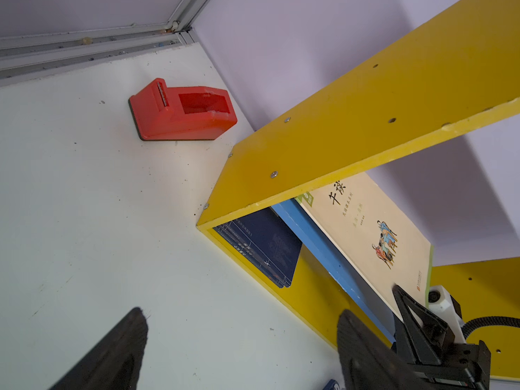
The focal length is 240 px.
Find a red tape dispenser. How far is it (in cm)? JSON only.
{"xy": [173, 113], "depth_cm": 31.4}
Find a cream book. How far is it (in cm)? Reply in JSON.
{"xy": [376, 237], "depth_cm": 35.7}
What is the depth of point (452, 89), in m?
0.187
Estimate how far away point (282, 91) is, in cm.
54.2
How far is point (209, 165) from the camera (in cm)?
42.5
